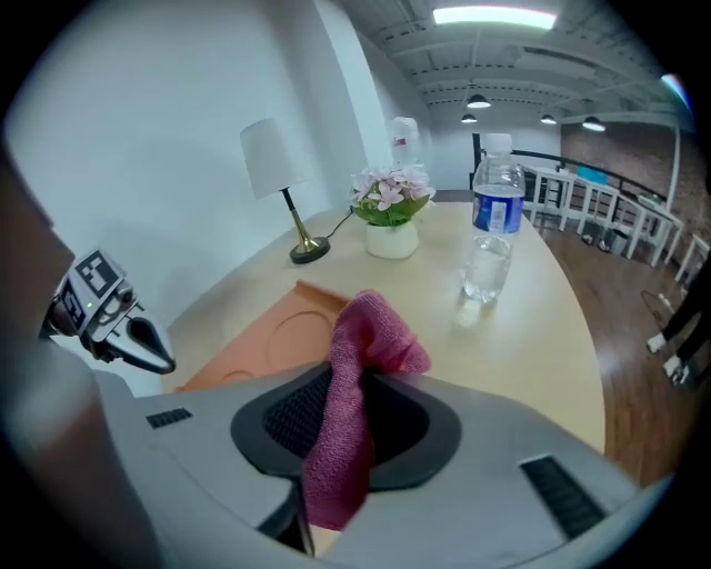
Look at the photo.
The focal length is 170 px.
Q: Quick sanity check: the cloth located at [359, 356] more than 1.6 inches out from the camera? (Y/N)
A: Y
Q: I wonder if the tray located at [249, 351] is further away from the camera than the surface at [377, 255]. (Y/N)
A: N
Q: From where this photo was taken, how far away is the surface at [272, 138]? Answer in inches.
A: 11.4 inches
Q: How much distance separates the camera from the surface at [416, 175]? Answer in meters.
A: 0.285 meters
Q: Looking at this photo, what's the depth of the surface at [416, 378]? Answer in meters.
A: 0.079 meters
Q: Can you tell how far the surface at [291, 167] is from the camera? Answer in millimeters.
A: 330 millimeters
